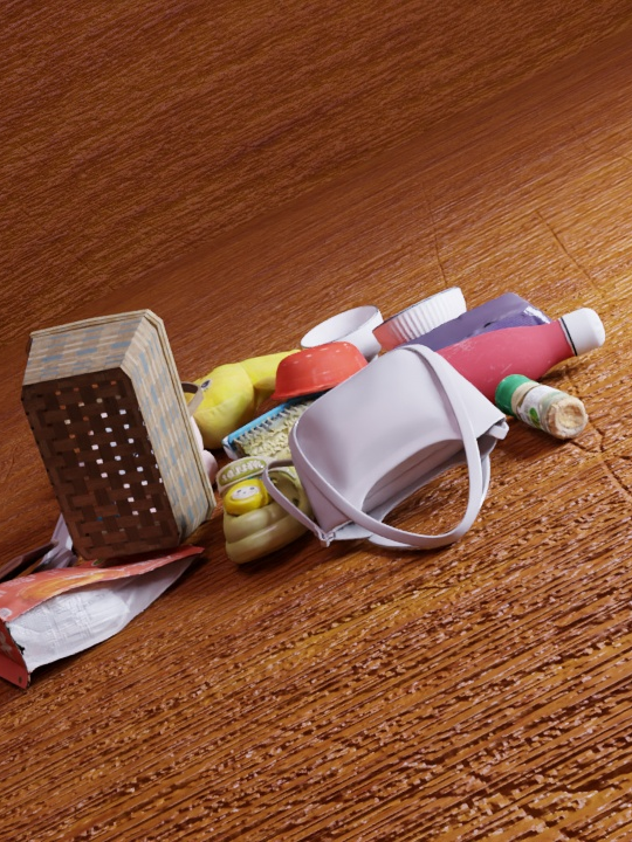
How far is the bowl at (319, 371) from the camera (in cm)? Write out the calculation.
Edges: (275, 381), (366, 359)
Real size ~ 11.2 cm
Apparent size = sqrt((366 - 275)**2 + (381 - 359)**2) = 94 px
Focal length ~ 1070 px
Depth = focal length * real size / apparent size = 1070 * 11.2 / 94 = 127.5 cm
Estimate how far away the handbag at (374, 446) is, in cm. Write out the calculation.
Edges: (468, 380), (324, 543)
Real size ~ 19.7 cm
Apparent size = sqrt((468 - 324)**2 + (543 - 380)**2) = 217 px
Depth = focal length * real size / apparent size = 1070 * 19.7 / 217 = 97.1 cm
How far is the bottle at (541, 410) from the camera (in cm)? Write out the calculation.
Edges: (497, 386), (586, 426)
Real size ~ 9.0 cm
Apparent size = sqrt((586 - 497)**2 + (426 - 386)**2) = 98 px
Depth = focal length * real size / apparent size = 1070 * 9.0 / 98 = 98.3 cm
